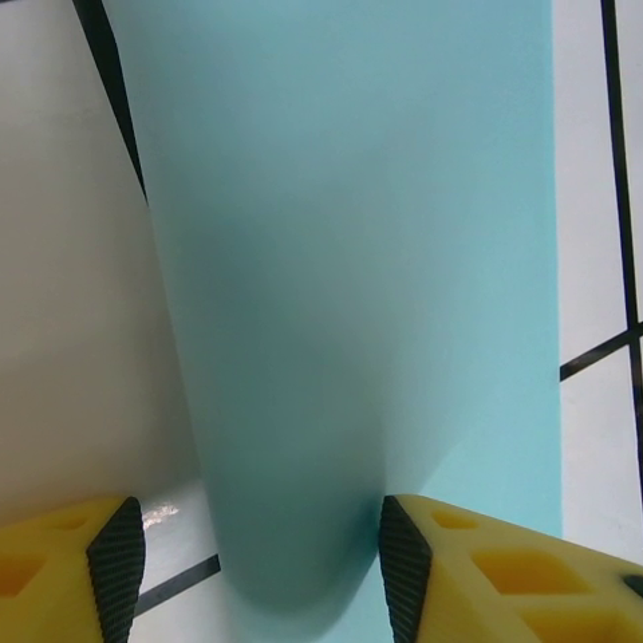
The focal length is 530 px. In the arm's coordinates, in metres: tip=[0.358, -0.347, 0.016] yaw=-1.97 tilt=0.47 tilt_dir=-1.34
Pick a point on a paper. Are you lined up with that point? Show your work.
Paper: at (363, 240)
Where the gripper would land: (252, 505)
Gap right in the image ≈ 0.022 m
Gap up in the image ≈ 0.048 m
Image right, in the arm's axes = (cos(yaw), sin(yaw)) = (cos(-1.97), sin(-1.97)) = (-0.389, -0.921)
Image up, in the arm's axes = (-sin(yaw), cos(yaw)) = (0.921, -0.389)
Move = gap right × image right + gap up × image up = 0.022 × (-0.389, -0.921) + 0.048 × (0.921, -0.389) = (0.036, -0.039) m
Goal = tip + move = (0.358, -0.347) + (0.036, -0.039) = (0.394, -0.386) m
Distance to move = √(0.036² + (-0.039)²) = 0.053 m
Lined up (within 0.02 m)? 0.053 ≥ 0.02, so no
